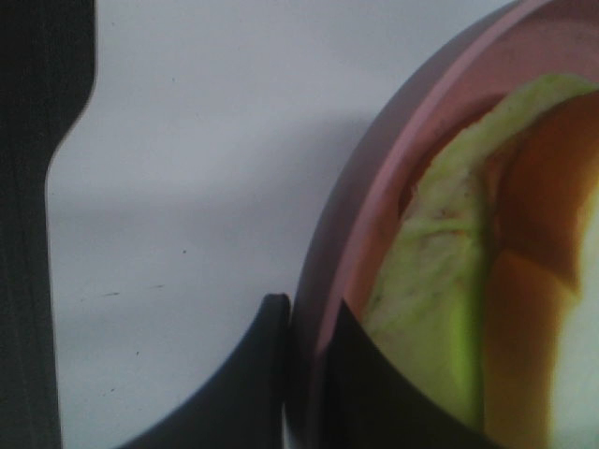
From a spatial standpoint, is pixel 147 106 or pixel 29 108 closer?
pixel 29 108

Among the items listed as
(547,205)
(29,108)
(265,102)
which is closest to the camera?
(547,205)

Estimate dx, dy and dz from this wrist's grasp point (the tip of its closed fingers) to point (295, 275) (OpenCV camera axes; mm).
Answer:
(-3, 15, 192)

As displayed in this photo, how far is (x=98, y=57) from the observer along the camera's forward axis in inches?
9.20

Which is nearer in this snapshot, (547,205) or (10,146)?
(547,205)

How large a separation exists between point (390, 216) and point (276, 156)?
0.175 meters

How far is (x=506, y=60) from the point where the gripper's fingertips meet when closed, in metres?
0.087

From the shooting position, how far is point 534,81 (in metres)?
0.124

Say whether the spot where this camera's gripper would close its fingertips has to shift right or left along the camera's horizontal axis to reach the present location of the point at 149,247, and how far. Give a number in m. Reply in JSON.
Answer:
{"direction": "left", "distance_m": 0.085}

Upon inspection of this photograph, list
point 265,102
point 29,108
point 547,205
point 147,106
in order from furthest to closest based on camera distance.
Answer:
point 265,102 → point 147,106 → point 29,108 → point 547,205

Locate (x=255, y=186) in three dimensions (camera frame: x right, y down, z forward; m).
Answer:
(-0.026, -0.012, 0.285)

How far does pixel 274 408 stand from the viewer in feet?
0.240

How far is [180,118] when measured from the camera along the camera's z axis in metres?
0.257

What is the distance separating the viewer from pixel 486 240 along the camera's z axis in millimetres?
120

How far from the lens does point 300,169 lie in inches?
11.63

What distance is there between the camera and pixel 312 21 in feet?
0.904

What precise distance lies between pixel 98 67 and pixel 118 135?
0.034 metres

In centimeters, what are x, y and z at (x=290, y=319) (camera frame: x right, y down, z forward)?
(-0.2, 2.5, 10.4)

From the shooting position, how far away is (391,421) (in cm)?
6.6

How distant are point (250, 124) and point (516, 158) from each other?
0.181 meters

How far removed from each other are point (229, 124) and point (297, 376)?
0.195 meters

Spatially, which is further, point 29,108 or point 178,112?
point 178,112

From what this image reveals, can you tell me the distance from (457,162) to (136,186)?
188 mm

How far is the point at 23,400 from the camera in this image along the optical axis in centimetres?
25.8

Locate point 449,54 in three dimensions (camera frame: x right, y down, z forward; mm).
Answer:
(33, -33, 102)

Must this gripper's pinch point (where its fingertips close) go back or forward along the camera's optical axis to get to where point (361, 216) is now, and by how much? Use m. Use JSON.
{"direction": "back", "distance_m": 0.027}

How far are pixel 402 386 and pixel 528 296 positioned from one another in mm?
50
